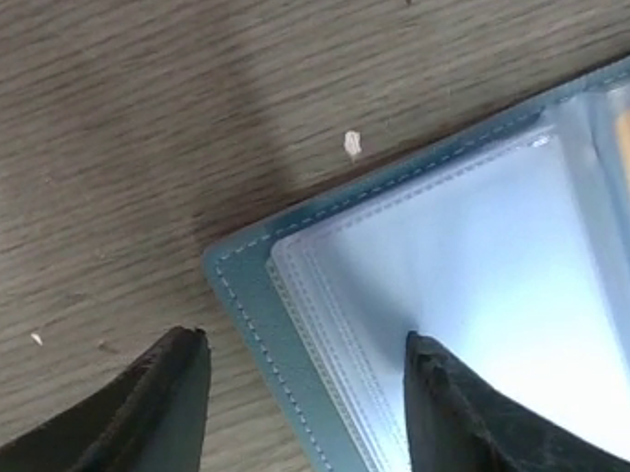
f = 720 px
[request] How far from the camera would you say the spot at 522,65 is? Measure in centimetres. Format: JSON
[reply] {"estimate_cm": 14.4}
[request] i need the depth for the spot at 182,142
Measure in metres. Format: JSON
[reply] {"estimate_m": 0.144}
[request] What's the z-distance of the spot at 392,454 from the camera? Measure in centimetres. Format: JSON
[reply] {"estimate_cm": 16.8}
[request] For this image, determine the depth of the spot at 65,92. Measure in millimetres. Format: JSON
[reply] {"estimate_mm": 139}
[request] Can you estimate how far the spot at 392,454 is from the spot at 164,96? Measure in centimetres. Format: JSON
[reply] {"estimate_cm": 9.6}
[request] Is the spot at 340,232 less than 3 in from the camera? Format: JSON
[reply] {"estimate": false}
